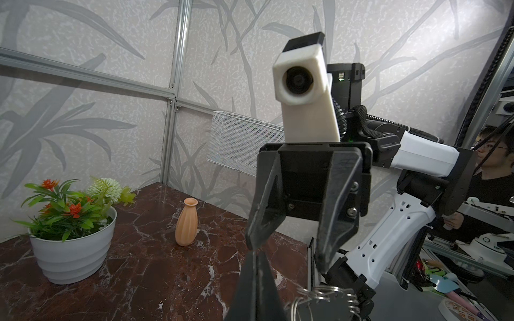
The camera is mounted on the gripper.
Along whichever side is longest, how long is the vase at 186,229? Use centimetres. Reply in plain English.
The maximum extent of the vase at 186,229 is roughly 13.3 cm.
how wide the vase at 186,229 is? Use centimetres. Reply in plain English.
The true width of the vase at 186,229 is 5.5 cm.
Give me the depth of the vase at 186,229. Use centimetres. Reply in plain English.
Along the camera's viewing axis, the vase at 186,229 is 51.5 cm out.
